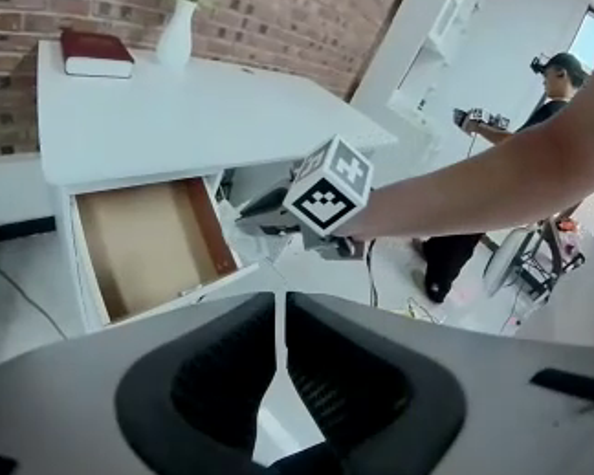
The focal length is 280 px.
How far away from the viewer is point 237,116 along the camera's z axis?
67.8 cm

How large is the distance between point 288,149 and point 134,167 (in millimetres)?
393

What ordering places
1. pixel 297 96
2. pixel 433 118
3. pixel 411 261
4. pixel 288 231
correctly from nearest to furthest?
1. pixel 288 231
2. pixel 297 96
3. pixel 411 261
4. pixel 433 118

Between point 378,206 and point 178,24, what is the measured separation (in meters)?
0.793

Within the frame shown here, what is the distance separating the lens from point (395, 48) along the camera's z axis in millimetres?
1536

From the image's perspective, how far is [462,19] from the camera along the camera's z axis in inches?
62.57

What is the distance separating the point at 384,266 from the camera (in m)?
1.859

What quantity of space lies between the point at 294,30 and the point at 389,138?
72.7cm

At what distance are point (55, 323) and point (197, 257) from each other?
658 mm

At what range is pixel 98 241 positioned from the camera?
53.5cm

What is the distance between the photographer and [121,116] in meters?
0.450

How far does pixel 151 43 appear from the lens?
28.83 inches

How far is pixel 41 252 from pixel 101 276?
73.4 centimetres

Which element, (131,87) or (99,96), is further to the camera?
(131,87)

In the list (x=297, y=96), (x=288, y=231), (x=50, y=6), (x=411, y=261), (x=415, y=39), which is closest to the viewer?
(x=288, y=231)

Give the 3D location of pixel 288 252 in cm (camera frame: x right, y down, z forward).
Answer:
(-4.5, 8.3, 156.7)

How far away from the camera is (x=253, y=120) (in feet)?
2.331

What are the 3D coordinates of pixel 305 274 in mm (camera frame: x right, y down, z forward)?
(44, 199, 1523)

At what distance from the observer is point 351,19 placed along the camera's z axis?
1292 mm

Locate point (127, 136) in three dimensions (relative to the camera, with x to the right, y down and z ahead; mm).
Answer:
(-309, -168, 425)

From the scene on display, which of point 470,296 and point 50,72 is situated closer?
point 50,72

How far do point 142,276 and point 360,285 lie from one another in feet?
4.232

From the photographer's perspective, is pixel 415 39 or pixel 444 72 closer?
pixel 415 39
